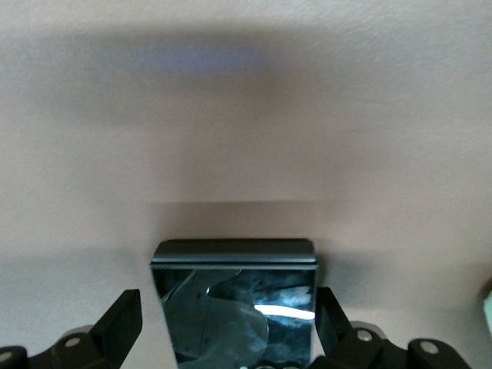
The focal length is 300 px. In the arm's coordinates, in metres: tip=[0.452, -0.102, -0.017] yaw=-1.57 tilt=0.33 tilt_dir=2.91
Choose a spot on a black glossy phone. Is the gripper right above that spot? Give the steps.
Black glossy phone: pixel (234, 307)
Going straight down, the gripper lands at: (228, 294)
Gap right in the image ≈ 0.006 m
Gap up in the image ≈ 0.016 m (as if seen from straight overhead; perspective puts the point's pixel below the landing spot)
Image right, in the arm's axes = (cos(yaw), sin(yaw)) = (cos(-1.57), sin(-1.57)) = (0.001, -1.000)
Image up, in the arm's axes = (-sin(yaw), cos(yaw)) = (1.000, 0.001)
Move = gap right × image right + gap up × image up = 0.006 × (0.001, -1.000) + 0.016 × (1.000, 0.001) = (0.016, -0.006) m
Target = tip + move = (0.452, -0.102) + (0.016, -0.006) = (0.468, -0.108) m
Distance to move = √(0.016² + (-0.006)²) = 0.017 m
Lined up (within 0.02 m)? 0.017 < 0.02, so yes
